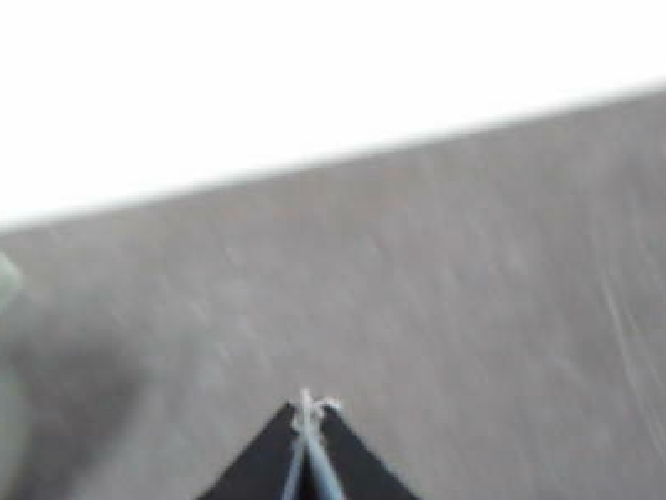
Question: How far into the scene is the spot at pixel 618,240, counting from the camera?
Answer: 50.9 cm

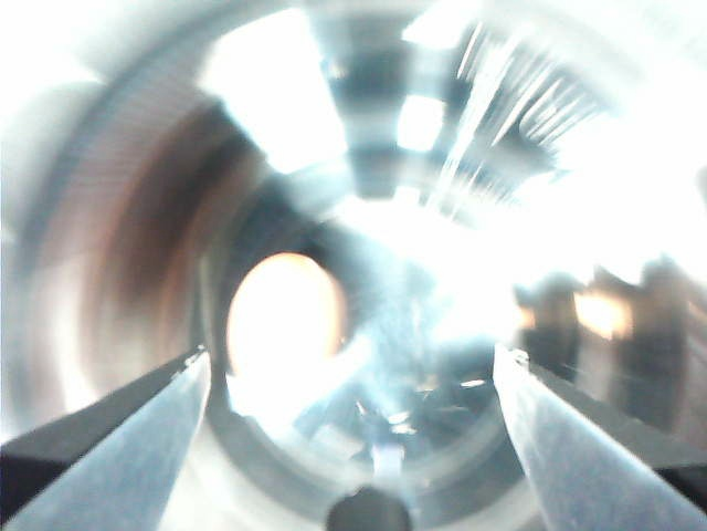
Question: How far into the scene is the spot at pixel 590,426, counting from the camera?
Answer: 9.2 cm

